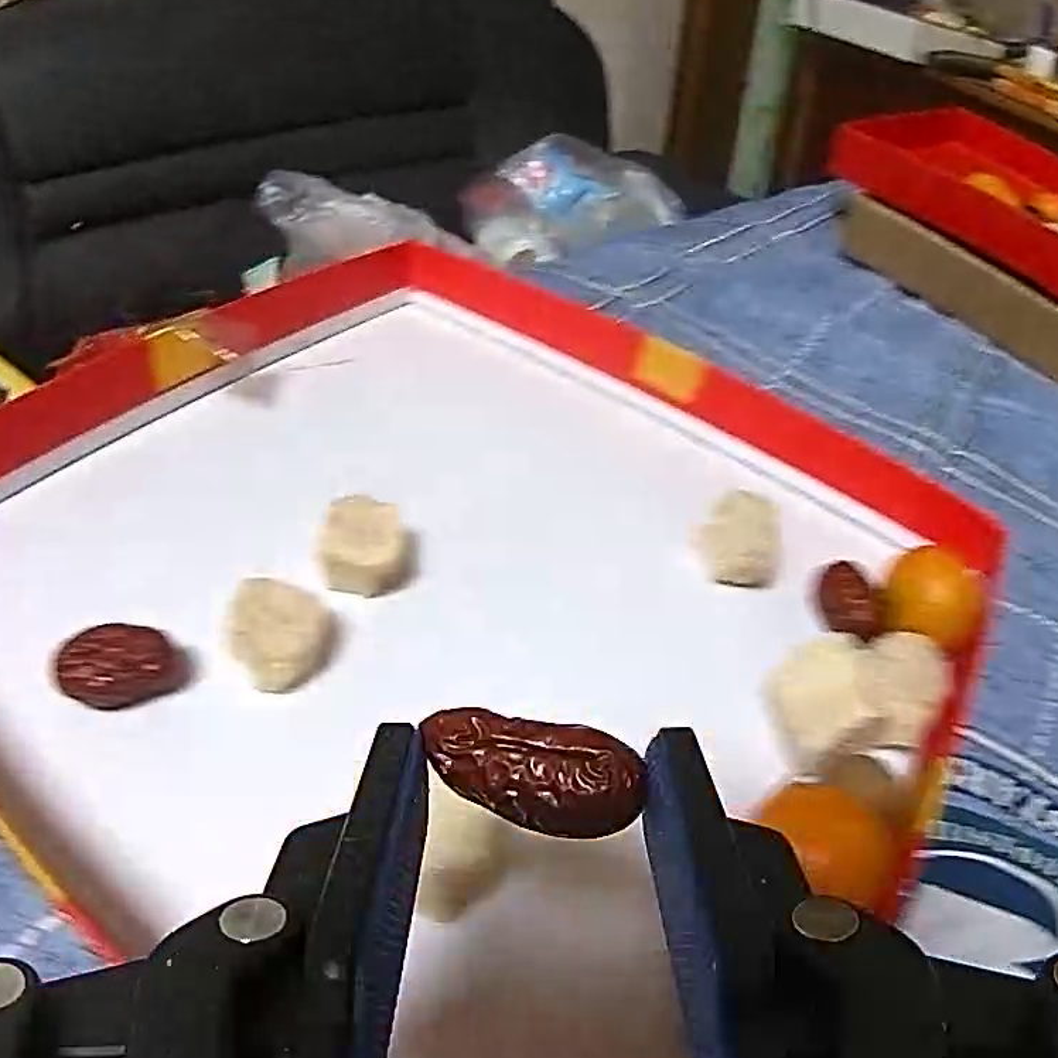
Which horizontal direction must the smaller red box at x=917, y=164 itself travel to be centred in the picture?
left
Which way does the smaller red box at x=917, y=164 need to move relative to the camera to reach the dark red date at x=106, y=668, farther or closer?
closer
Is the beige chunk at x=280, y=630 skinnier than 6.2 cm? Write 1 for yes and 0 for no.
1
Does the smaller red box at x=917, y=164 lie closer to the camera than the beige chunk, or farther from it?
farther
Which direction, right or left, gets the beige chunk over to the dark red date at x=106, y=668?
left
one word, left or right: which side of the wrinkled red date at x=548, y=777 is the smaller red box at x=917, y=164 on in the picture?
right
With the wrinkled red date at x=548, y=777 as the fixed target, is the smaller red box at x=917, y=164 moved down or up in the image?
down
